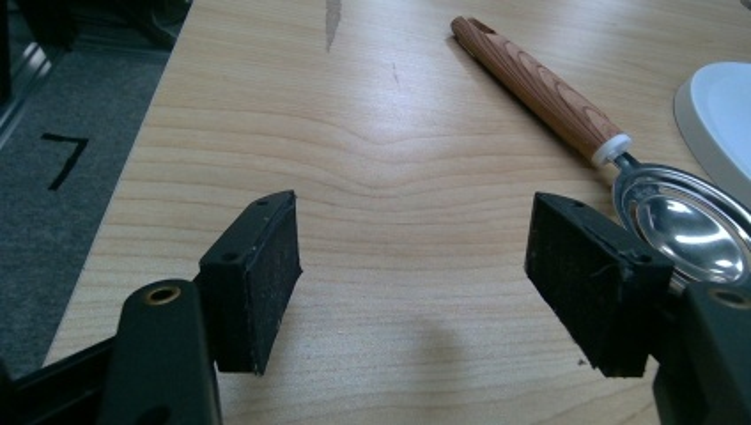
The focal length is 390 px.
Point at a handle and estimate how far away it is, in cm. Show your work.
Position in the image: (574, 119)
Edge pixels: (525, 102), (551, 71)
Apparent size = sqrt((551 - 525)^2 + (102 - 71)^2) = 40 px
Real size: about 1.9 cm
Distance from the camera = focal length * real size / apparent size = 390 * 1.9 / 40 = 18.5 cm
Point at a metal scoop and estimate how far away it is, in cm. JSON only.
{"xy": [677, 211], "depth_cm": 16.0}
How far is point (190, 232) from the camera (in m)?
0.121
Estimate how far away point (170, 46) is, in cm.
109.7
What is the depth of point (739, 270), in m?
0.148
